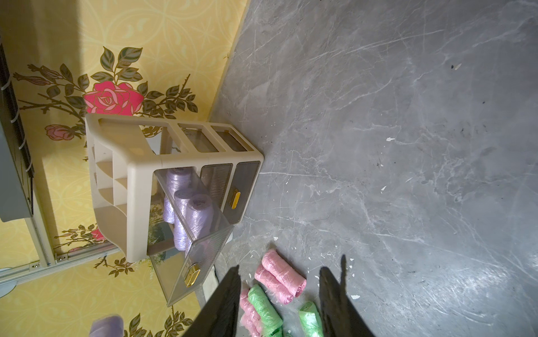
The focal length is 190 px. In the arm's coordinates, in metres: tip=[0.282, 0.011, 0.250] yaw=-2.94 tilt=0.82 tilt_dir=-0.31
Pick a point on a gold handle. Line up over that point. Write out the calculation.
Gold handle: pixel (192, 274)
Spot straight below the gripper: (393, 195)
Error right in the picture ≈ -0.214 m
Error up in the picture ≈ -0.115 m
Picture right, in the arm's axes = (cos(yaw), sin(yaw)) = (cos(-2.94), sin(-2.94)) = (-0.980, -0.200)
Picture up, in the arm's axes = (-sin(yaw), cos(yaw)) = (0.200, -0.980)
Move = error right × picture right + error up × picture up = -0.214 × (-0.980, -0.200) + (-0.115) × (0.200, -0.980) = (0.187, 0.156) m
Goal = tip + move = (0.282, 0.011) + (0.187, 0.156) = (0.469, 0.167) m
Length of the move = √(0.187² + 0.156²) = 0.244 m
Lined up to begin with (within 0.02 m)? 0.244 ≥ 0.02, so no
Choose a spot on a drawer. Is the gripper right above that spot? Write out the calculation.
Drawer: pixel (204, 253)
Spot straight below the gripper: (393, 195)
Error right in the picture ≈ -0.194 m
Error up in the picture ≈ -0.081 m
Picture right, in the arm's axes = (cos(yaw), sin(yaw)) = (cos(-2.94), sin(-2.94)) = (-0.980, -0.200)
Picture up, in the arm's axes = (-sin(yaw), cos(yaw)) = (0.200, -0.980)
Move = error right × picture right + error up × picture up = -0.194 × (-0.980, -0.200) + (-0.081) × (0.200, -0.980) = (0.174, 0.118) m
Goal = tip + move = (0.282, 0.011) + (0.174, 0.118) = (0.456, 0.129) m
Length of the move = √(0.174² + 0.118²) = 0.210 m
Lined up (within 0.02 m)? 0.210 ≥ 0.02, so no
